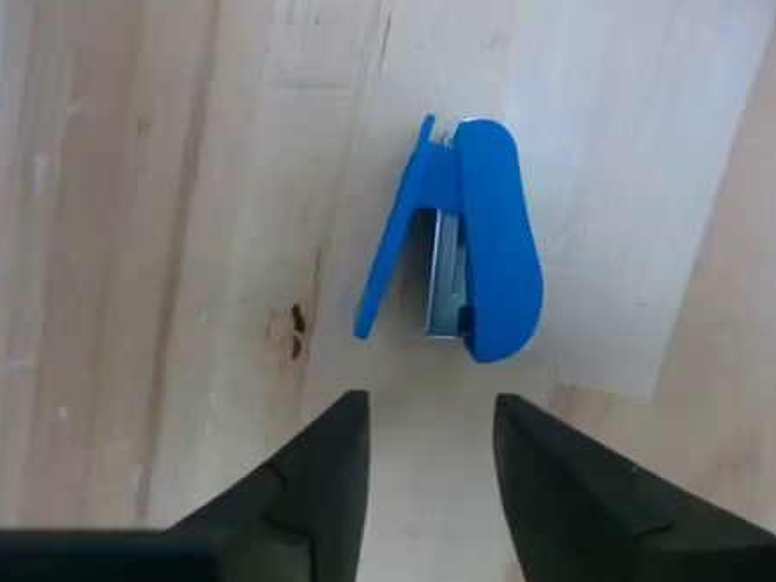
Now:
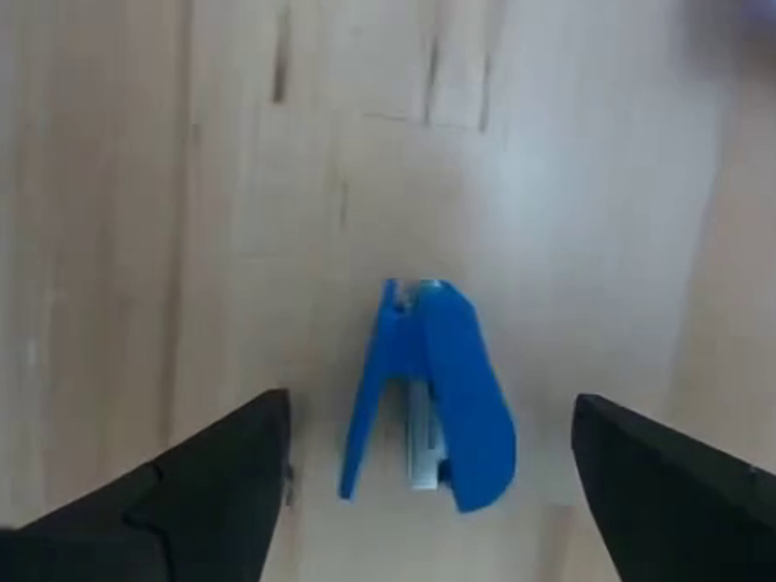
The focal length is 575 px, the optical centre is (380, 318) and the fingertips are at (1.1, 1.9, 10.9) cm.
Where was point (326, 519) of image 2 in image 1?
[338, 363]
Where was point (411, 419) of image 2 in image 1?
[436, 261]
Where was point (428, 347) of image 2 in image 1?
[463, 181]
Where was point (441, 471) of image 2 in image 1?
[462, 319]
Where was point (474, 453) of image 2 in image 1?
[499, 301]
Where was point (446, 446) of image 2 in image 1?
[470, 292]
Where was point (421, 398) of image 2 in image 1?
[449, 237]
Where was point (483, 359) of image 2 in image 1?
[519, 196]
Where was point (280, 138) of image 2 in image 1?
out of view
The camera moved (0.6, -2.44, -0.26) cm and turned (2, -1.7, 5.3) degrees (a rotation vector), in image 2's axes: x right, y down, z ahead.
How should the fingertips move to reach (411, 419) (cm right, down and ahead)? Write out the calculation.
Same point in image 1: (436, 261)
Lens distortion: small
With the camera's turn undone = (436, 261) rotated by (-2, 1.7, -5.3) degrees = (448, 275)
Disparity in y = 275 - 419 = -144 px
Pixels from centre = 275 - 318 = -43 px
Depth = (focal length × move down - pixels from centre × move ahead) / disparity = (575 × (-2.44) - (-43) × (-0.26)) / (-144) = (-1403 - 11.18) / (-144) = -1414.18 / (-144) = 9.8 cm
Right of the camera = (x - centre x) × depth / focal length = (411 - 380) × 9.8 / 575 = 0.5 cm
Down from the camera = (y - centre y) × depth / focal length = (419 - 318) × 9.8 / 575 = 1.7 cm
From the fingertips = (right, down, depth) - fingertips = (0.5, 1.7, 9.8) - (1.1, 1.9, 10.9) = (-0.6, -0.2, -1.1) cm
Would the fingertips close on that exact spot? yes
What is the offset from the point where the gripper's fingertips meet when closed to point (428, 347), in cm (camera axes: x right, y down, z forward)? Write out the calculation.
Same point in image 1: (463, 181)
Lens distortion: small
With the camera's turn undone = (463, 181) rotated by (-2, 1.7, -5.3) degrees = (468, 194)
Disparity in y = 194 - 347 = -153 px
Pixels from centre = 194 - 318 = -124 px
Depth = (focal length × move down - pixels from centre × move ahead) / disparity = (575 × (-2.44) - (-124) × (-0.26)) / (-153) = (-1403 - 32.24) / (-153) = -1435.24 / (-153) = 9.4 cm
Right of the camera = (x - centre x) × depth / focal length = (428 - 380) × 9.4 / 575 = 0.8 cm
Down from the camera = (y - centre y) × depth / focal length = (347 - 318) × 9.4 / 575 = 0.5 cm
From the fingertips = (right, down, depth) - fingertips = (0.8, 0.5, 9.4) - (1.1, 1.9, 10.9) = (-0.3, -1.4, -1.5) cm
Would the fingertips close on that exact spot? no
